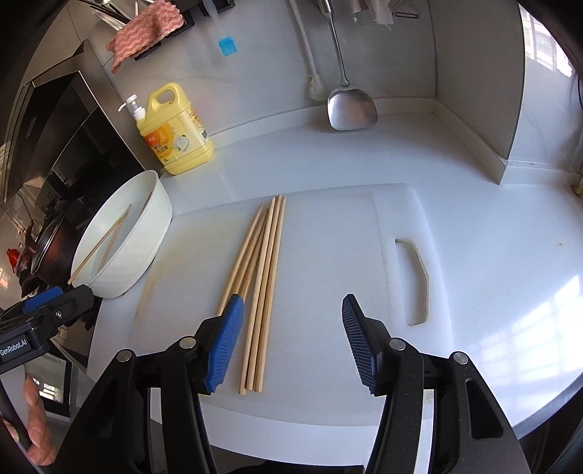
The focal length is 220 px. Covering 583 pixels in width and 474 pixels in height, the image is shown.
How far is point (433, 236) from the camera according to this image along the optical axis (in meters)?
0.22

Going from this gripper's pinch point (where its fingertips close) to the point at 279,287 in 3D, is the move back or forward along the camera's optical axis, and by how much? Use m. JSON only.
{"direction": "forward", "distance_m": 0.099}

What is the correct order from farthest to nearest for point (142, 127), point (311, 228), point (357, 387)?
point (142, 127), point (311, 228), point (357, 387)

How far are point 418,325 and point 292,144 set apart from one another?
0.38 meters

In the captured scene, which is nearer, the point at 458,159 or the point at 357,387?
the point at 357,387

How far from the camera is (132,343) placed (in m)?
0.24

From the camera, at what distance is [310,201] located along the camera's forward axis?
11.31 inches

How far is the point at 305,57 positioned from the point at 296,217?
0.35 metres

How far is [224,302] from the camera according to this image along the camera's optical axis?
232 mm

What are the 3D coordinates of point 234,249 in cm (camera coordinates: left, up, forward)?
(7.4, 0.0, 27.6)

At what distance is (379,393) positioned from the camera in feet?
0.20

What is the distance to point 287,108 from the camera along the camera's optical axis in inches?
17.04

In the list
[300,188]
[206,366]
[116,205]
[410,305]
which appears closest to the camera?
[206,366]

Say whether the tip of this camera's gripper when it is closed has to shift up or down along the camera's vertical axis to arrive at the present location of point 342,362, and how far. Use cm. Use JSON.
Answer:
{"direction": "down", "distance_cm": 6.1}

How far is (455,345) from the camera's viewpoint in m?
0.15

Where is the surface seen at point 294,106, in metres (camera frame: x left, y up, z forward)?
(-0.004, 0.317, 0.427)

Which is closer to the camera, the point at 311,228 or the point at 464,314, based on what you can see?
the point at 464,314

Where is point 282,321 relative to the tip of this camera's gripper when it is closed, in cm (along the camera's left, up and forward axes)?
(1.1, -3.3, 7.7)

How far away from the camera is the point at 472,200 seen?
233mm

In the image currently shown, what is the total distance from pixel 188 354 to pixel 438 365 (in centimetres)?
9.4

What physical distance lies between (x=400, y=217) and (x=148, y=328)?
35.0 cm

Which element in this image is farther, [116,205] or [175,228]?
[116,205]

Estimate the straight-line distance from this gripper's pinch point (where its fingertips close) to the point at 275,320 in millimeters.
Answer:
88

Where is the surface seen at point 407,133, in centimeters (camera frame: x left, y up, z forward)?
(-21.7, 21.9, 34.5)

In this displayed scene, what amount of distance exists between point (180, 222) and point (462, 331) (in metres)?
0.42

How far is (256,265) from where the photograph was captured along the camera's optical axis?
24.9cm

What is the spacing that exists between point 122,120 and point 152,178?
0.23 meters
